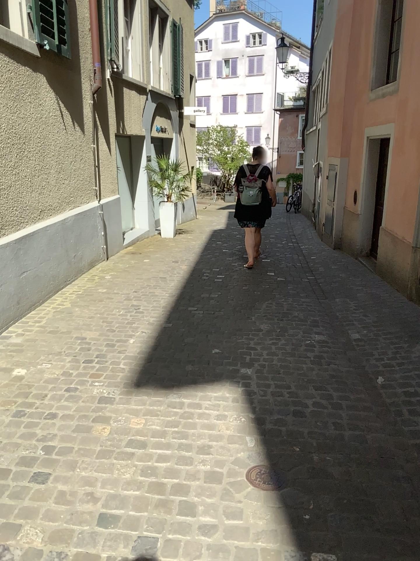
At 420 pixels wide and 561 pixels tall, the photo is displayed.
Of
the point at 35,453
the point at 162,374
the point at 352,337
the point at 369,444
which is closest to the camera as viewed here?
the point at 35,453

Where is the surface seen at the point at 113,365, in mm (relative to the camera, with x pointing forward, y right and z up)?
(3121, -650, -582)

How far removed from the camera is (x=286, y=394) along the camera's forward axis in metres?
2.80

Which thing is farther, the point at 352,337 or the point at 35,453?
the point at 352,337

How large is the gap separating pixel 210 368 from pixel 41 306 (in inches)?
75.9

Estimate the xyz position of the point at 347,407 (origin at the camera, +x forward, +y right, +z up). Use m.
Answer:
(2.67, 0.78, -0.74)

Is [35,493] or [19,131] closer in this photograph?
[35,493]

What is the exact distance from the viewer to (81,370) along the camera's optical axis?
3.03m

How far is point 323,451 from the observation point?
89.1 inches

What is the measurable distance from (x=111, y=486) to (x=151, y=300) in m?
2.73

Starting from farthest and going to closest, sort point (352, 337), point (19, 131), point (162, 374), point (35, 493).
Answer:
1. point (19, 131)
2. point (352, 337)
3. point (162, 374)
4. point (35, 493)

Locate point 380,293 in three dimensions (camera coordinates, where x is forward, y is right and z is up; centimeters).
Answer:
(479, 174, -15)

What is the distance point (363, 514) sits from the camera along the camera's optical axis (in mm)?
1862

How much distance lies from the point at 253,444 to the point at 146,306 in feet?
7.61

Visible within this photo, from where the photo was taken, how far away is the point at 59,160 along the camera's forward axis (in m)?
5.00

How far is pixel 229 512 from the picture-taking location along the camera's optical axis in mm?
1850

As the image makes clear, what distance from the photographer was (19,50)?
4.15 m

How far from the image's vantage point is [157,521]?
70.3 inches

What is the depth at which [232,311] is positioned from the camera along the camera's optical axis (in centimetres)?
437

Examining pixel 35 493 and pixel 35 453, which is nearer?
pixel 35 493

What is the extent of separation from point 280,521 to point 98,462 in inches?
33.3

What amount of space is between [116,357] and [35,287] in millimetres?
1463

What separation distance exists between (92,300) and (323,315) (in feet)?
7.21
